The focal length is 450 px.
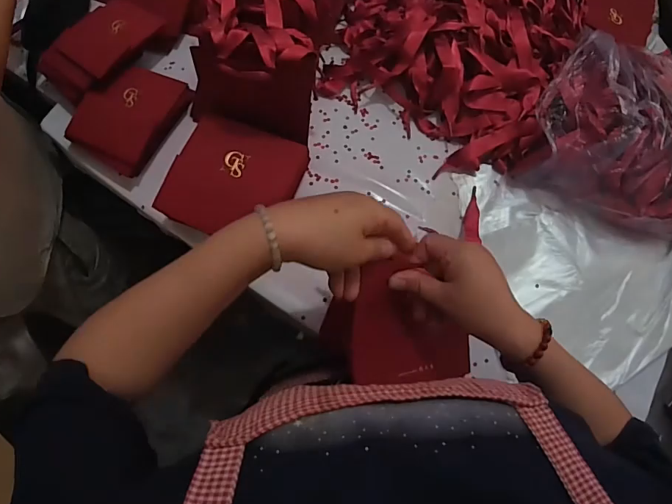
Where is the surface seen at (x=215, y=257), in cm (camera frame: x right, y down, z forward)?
(-8.3, 0.5, 30.5)

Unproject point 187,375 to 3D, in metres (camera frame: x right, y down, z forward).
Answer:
(-0.384, 0.338, 1.125)

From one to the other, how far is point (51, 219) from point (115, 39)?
292 mm

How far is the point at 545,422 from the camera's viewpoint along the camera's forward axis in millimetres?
248

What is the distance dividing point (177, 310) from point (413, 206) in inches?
13.52

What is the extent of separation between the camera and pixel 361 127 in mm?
591

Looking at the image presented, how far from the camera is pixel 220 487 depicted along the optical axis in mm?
216

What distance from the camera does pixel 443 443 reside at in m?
0.235

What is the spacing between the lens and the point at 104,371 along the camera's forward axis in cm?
29.1

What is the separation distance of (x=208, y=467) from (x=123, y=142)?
0.446m

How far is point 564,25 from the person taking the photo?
1.900ft

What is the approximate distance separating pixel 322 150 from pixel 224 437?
0.411m

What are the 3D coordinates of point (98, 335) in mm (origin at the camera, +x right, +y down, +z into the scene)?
(-168, 65, 289)

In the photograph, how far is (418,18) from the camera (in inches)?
22.11

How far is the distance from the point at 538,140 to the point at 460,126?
4.41 inches

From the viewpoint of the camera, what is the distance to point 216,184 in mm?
504

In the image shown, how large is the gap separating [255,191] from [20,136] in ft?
1.183

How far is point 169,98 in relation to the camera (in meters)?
0.548
